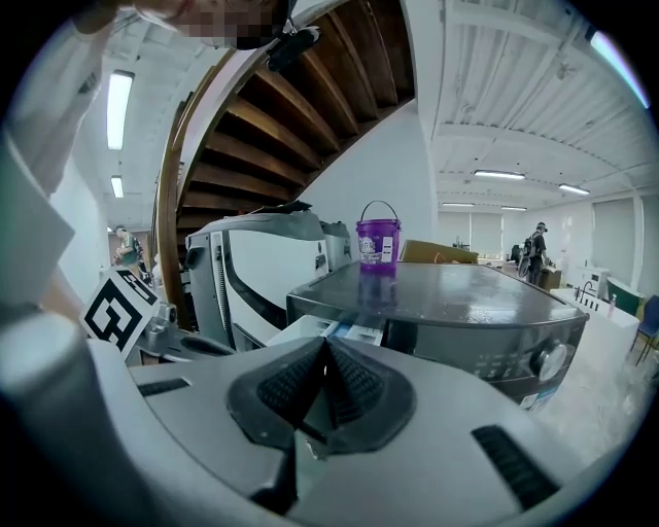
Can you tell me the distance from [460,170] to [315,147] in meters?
3.383

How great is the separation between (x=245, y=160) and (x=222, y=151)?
0.199 meters

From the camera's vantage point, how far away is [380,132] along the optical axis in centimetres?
132.6

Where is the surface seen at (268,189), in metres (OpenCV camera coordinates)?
(-0.678, -0.754, 1.502)

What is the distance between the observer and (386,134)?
131.7 centimetres

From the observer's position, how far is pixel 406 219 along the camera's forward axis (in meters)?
1.456

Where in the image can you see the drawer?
(335, 332)

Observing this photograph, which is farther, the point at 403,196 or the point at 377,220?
the point at 403,196

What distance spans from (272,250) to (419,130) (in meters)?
1.880

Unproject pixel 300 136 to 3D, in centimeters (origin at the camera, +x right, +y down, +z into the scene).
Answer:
(-29.1, -113.2, 117.9)

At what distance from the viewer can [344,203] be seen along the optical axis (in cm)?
162.5

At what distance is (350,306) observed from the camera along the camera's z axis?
0.246m

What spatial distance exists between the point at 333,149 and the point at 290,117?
2.034ft

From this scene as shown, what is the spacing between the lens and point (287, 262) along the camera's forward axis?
1.778 ft

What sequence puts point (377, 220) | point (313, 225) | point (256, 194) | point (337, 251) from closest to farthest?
point (377, 220), point (313, 225), point (337, 251), point (256, 194)

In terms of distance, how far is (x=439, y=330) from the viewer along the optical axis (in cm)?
17.5

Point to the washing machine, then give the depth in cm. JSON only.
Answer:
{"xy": [463, 310], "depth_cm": 19.6}

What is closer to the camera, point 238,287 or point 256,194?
point 238,287

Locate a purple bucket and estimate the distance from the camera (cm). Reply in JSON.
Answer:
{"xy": [378, 240], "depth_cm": 49.2}

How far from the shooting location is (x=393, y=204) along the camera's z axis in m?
1.466
